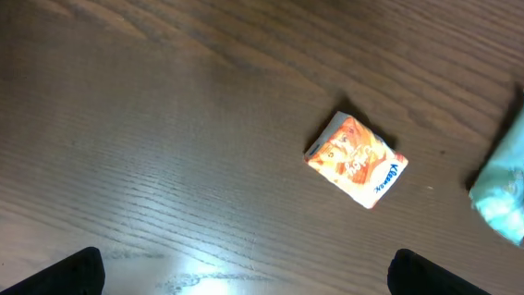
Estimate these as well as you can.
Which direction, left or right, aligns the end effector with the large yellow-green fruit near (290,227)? No large yellow-green fruit in this image.
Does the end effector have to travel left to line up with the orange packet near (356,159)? No.
